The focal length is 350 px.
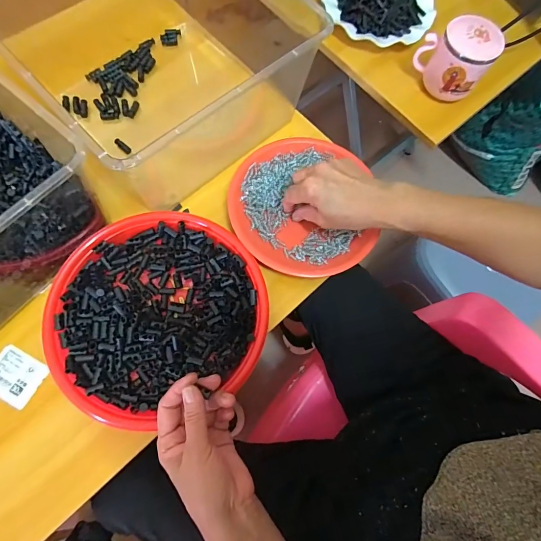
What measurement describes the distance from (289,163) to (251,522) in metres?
0.398

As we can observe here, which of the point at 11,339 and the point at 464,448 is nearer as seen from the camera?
the point at 464,448

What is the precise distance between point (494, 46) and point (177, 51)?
454mm

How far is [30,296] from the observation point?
1.305ft

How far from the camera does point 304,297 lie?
441 millimetres

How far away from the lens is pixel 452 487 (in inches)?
10.78

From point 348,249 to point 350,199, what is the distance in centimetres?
8.4

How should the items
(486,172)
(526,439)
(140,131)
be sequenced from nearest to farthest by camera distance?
1. (526,439)
2. (140,131)
3. (486,172)

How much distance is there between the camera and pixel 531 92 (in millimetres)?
823

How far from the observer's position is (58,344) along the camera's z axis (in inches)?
14.88

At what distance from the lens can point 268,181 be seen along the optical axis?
0.459 meters

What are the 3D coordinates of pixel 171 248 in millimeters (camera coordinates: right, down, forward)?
(-121, -27, 429)

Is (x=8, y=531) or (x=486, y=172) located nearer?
(x=8, y=531)

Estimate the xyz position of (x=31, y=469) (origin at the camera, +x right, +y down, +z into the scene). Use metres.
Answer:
(-0.252, 0.209, 0.368)

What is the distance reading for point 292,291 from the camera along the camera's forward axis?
0.443m

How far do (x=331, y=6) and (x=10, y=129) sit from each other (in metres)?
0.514

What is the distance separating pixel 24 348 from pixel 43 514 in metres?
0.175

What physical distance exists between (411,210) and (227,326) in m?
0.230

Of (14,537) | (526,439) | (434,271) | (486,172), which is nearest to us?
(526,439)

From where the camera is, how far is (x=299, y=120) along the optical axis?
0.516 meters

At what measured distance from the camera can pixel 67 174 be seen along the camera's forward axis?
1.005 feet

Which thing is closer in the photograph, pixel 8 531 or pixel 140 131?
pixel 8 531

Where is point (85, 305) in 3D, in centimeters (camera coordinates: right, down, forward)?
(-21.0, 4.0, 39.6)
